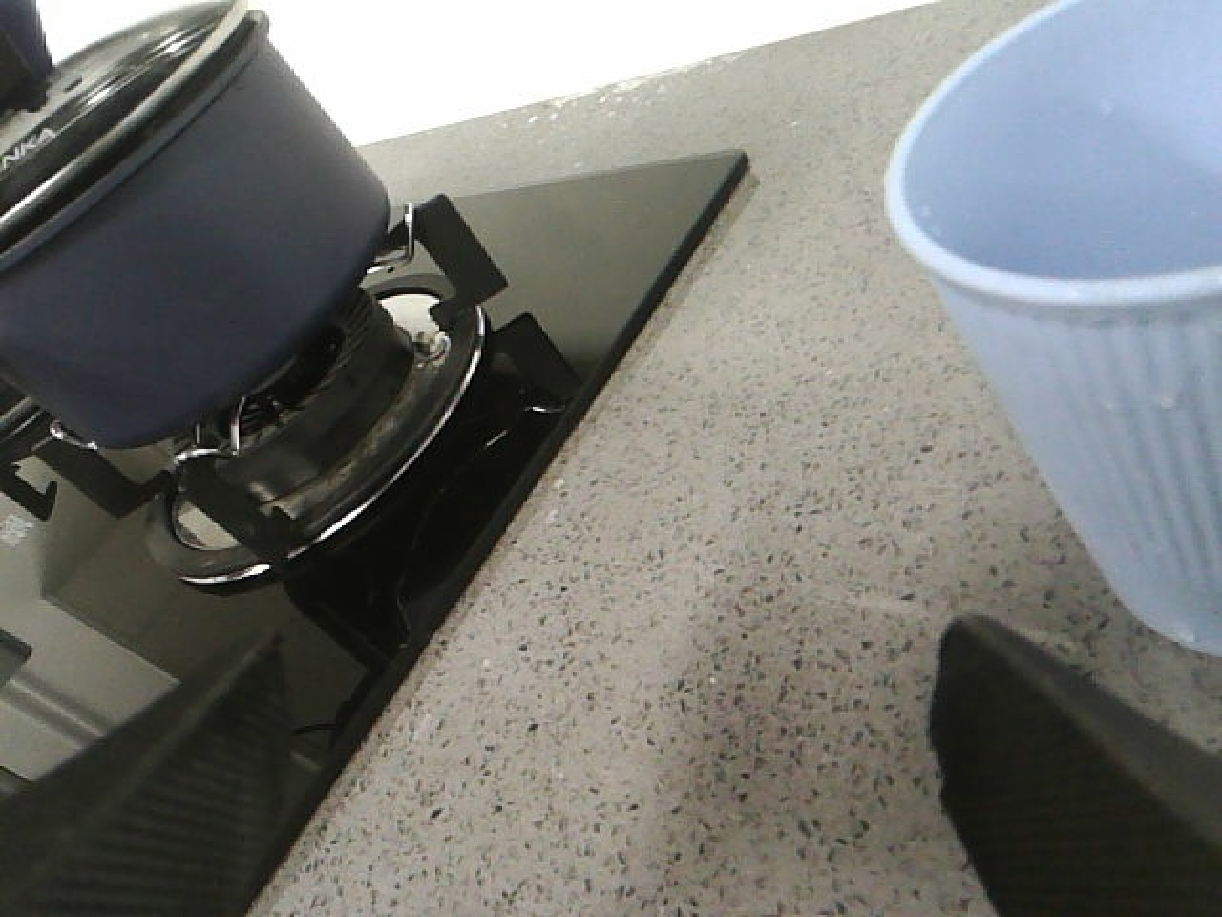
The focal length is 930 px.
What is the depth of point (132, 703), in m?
0.34
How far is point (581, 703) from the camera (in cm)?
24.7
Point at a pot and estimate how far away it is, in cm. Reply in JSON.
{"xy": [193, 218], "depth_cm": 29.2}
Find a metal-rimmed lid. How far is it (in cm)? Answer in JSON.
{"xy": [52, 153], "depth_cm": 27.6}
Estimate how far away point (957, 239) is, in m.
0.16
